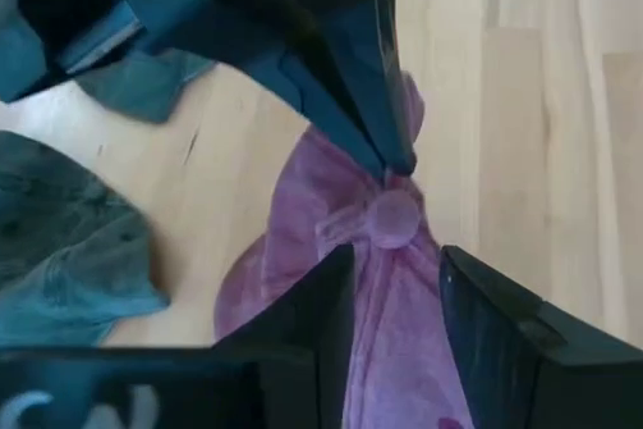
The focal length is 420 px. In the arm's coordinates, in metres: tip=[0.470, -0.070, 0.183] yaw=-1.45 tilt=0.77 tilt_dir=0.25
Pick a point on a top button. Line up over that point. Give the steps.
Top button: pixel (393, 218)
Where the gripper would land: (407, 335)
Error right in the image ≈ -0.002 m
Error up in the image ≈ 0.019 m
Image right, in the arm's axes = (cos(yaw), sin(yaw)) = (cos(-1.45), sin(-1.45)) = (0.121, -0.993)
Image up, in the arm's axes = (-sin(yaw), cos(yaw)) = (0.993, 0.121)
Move = error right · image right + error up · image up = -0.002 · (0.121, -0.993) + 0.019 · (0.993, 0.121) = (0.019, 0.004) m
Target = tip + move = (0.470, -0.070) + (0.019, 0.004) = (0.489, -0.066) m
Length of the move = √(0.019² + 0.004²) = 0.019 m
Lined up to begin with (within 0.02 m)? 0.019 < 0.02, so yes
